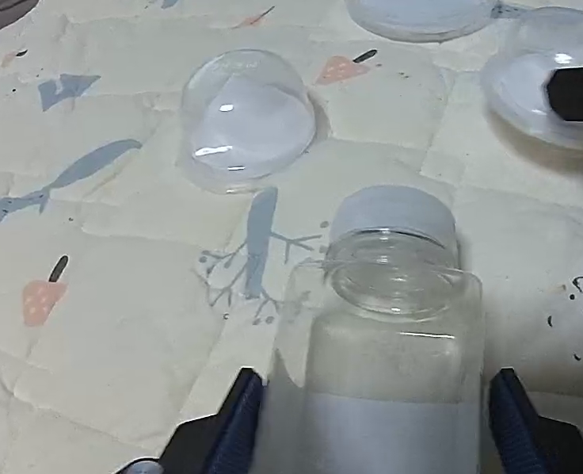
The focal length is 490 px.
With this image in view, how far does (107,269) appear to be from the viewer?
0.193 meters

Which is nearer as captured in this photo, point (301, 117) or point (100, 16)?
point (301, 117)

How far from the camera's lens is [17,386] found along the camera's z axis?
0.563 feet

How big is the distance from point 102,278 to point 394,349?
131mm

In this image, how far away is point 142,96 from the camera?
25.9cm

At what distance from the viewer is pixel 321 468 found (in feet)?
0.313

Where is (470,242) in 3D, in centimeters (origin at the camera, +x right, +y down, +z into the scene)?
(6.4, 0.2, 16.8)

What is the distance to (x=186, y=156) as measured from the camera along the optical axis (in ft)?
0.727

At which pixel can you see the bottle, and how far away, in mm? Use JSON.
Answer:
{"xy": [375, 468], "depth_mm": 93}

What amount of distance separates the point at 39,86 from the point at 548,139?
31.3cm

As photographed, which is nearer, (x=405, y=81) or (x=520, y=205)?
(x=520, y=205)

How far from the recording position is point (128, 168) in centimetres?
22.6

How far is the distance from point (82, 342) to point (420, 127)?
167mm

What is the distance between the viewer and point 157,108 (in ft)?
0.817

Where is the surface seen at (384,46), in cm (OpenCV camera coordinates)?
(4.7, -10.3, 24.6)

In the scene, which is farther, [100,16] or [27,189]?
[100,16]

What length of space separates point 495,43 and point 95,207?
0.725 feet

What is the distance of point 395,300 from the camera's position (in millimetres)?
117
